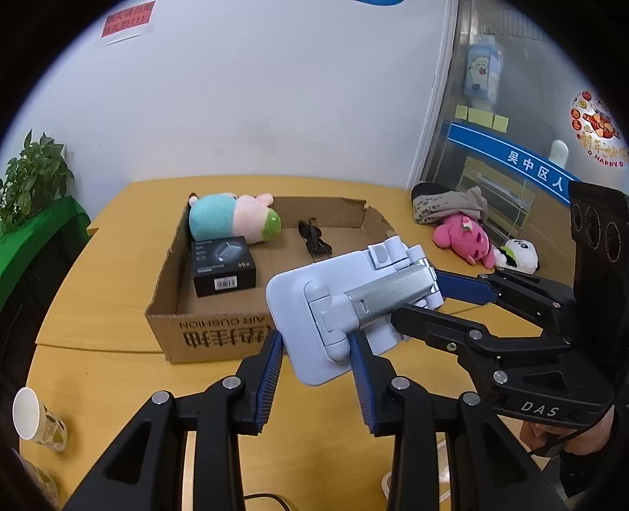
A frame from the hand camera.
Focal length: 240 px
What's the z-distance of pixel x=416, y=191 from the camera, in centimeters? About 94.5 centimeters.
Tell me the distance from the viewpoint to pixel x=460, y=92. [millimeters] About 778 millimeters.
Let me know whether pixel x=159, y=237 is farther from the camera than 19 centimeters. Yes.
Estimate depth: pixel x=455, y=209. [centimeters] About 69.1 centimeters.
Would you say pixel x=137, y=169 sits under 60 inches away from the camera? Yes.
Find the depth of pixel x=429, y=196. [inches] About 32.9 inches.
